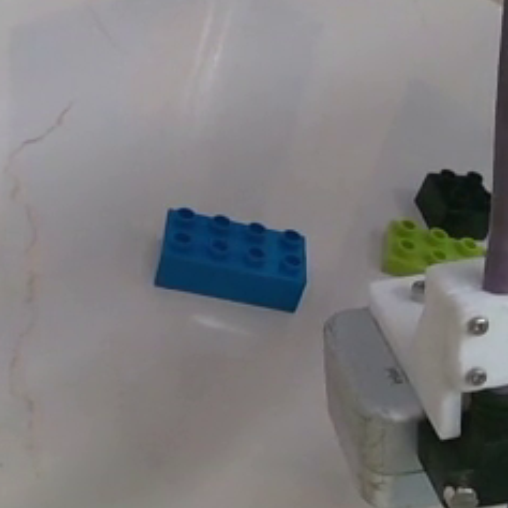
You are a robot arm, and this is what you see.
The estimate for the length of the small blue brick is 0.061 m.
From the image, the width of the small blue brick is estimated at 0.035 m.
